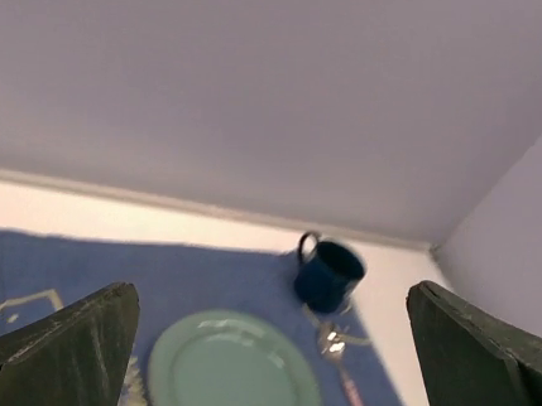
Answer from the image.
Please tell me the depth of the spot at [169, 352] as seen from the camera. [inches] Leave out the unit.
22.7
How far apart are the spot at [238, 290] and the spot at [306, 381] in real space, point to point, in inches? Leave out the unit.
6.5
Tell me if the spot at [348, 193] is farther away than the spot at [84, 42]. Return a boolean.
True
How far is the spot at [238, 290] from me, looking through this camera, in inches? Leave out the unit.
28.0
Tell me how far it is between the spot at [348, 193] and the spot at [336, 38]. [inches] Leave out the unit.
12.2
